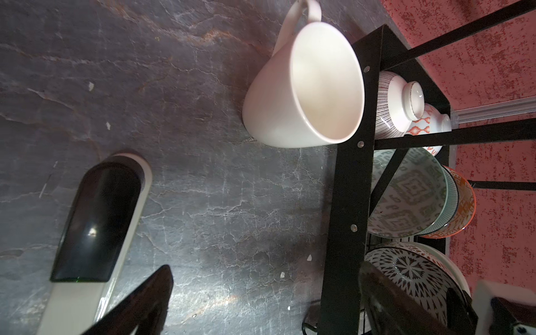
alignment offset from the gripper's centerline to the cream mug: 2 cm right, 7 cm up
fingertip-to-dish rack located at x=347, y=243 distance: 16 cm
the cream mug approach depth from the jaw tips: 7 cm
